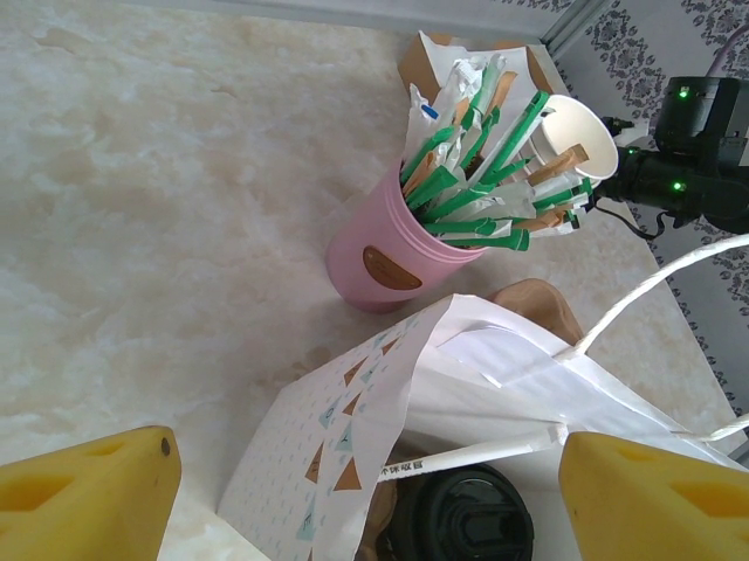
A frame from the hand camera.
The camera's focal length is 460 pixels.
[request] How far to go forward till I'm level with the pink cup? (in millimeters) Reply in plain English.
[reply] Looks like 285 mm.
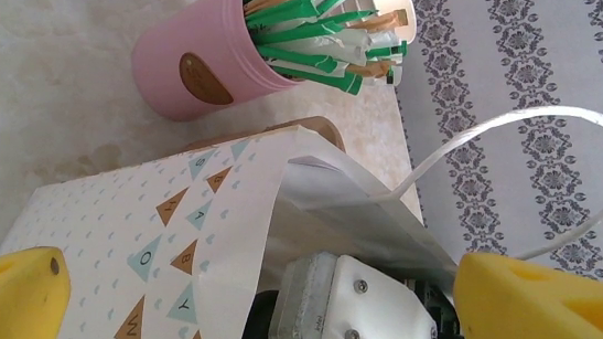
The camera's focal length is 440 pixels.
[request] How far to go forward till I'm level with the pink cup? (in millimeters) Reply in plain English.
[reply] Looks like 268 mm.
